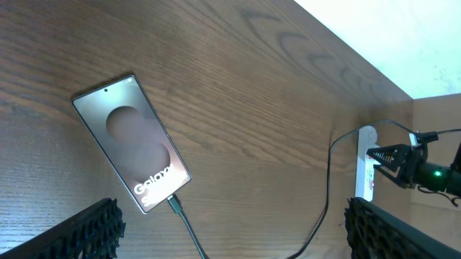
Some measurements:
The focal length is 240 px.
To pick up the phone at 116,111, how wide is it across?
Maybe 7.7 cm.
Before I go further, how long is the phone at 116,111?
Probably 16.1 cm.
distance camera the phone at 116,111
I'd estimate 28.1 cm.
